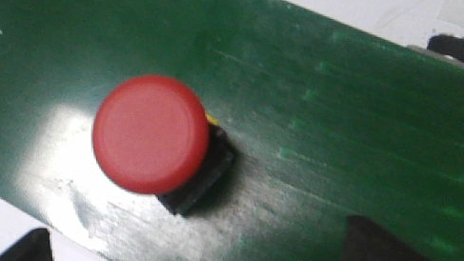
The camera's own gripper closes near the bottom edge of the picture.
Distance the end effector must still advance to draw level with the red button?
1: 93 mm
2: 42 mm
2
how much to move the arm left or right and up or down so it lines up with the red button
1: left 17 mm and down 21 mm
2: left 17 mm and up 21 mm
2
